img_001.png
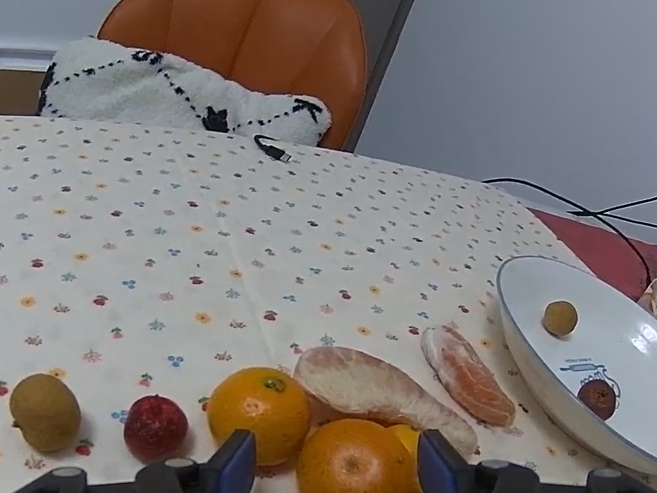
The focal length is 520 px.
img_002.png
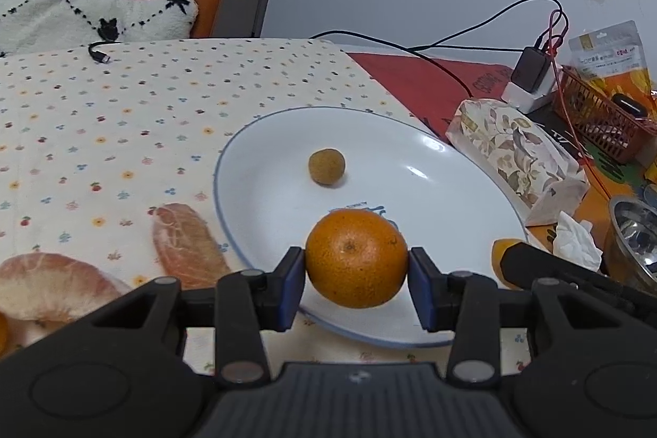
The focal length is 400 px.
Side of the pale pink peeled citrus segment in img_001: right.
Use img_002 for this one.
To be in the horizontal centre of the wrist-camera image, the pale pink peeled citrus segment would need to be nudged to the right.
